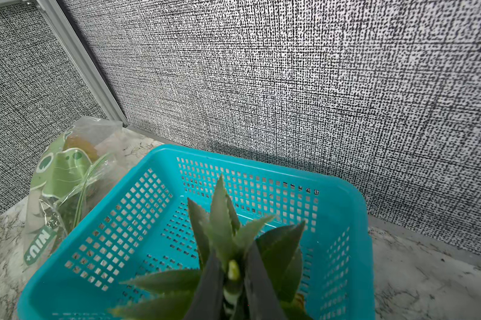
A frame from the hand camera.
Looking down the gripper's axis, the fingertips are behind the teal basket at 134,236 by 176mm.
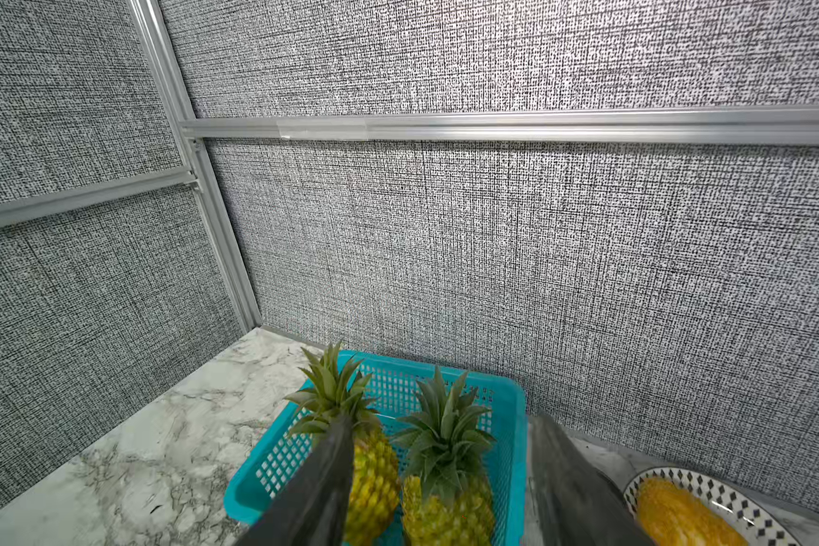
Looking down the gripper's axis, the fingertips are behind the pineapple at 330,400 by 198mm.
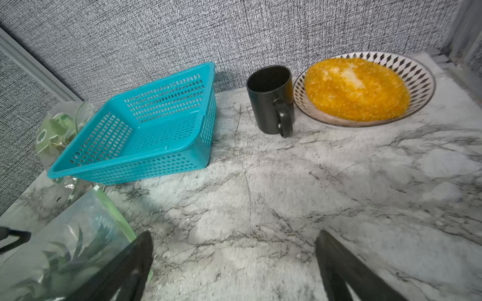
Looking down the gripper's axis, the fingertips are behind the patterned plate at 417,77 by 240mm.
